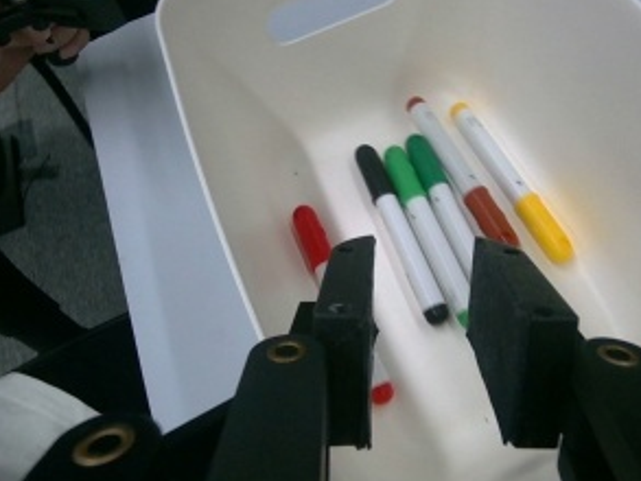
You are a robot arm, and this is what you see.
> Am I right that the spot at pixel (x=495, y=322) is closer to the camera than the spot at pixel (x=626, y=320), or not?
yes
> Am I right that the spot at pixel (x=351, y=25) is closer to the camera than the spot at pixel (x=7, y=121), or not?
yes
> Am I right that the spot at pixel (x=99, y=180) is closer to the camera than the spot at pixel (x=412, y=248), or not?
no
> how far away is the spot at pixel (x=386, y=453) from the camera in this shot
24.8 cm
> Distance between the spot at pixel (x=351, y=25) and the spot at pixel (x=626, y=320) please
23.6 cm
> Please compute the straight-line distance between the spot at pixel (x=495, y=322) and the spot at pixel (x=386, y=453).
19.2 cm
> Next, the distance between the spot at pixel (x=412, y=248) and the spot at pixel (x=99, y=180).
122.4 cm
